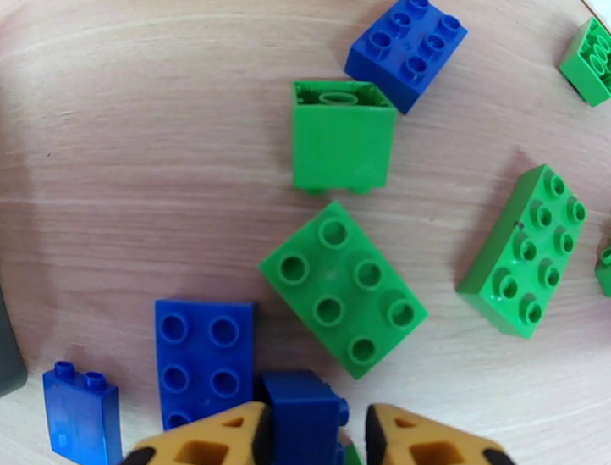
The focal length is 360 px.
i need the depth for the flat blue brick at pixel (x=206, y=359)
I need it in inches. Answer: About 4.0 in from the camera.
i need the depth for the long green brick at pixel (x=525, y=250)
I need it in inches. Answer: About 4.4 in from the camera.
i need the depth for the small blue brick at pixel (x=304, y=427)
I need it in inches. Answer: About 3.4 in from the camera.
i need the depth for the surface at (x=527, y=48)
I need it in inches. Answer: About 5.7 in from the camera.
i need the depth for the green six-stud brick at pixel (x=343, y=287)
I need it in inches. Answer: About 4.2 in from the camera.
